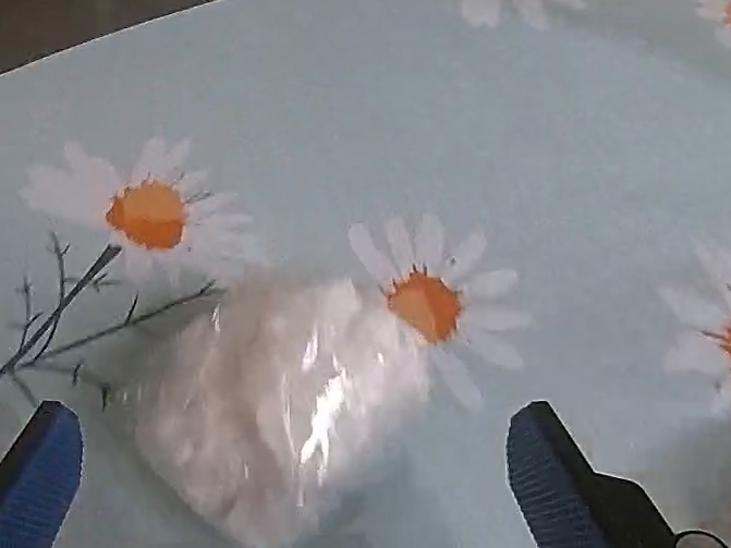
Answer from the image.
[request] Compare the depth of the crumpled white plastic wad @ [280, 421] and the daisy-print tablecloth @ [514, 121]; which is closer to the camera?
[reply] The crumpled white plastic wad.
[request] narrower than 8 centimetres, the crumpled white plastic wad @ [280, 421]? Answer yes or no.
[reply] Yes.
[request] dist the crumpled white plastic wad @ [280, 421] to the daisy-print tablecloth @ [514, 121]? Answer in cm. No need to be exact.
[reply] 12 centimetres.
